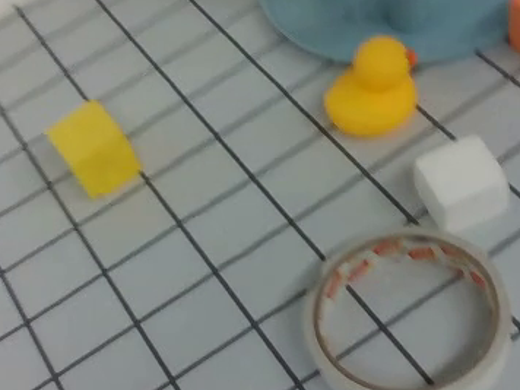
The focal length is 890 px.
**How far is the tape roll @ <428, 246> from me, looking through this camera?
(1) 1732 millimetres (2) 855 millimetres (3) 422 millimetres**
(3) 422 millimetres

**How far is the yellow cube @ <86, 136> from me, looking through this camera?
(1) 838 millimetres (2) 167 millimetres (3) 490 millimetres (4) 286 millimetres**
(3) 490 millimetres

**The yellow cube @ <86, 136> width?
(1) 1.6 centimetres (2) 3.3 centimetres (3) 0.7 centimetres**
(2) 3.3 centimetres

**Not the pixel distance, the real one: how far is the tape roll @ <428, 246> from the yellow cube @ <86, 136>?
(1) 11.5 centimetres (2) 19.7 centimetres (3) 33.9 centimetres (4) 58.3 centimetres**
(2) 19.7 centimetres

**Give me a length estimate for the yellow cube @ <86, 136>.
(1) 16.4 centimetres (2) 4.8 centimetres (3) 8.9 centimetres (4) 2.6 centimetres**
(2) 4.8 centimetres

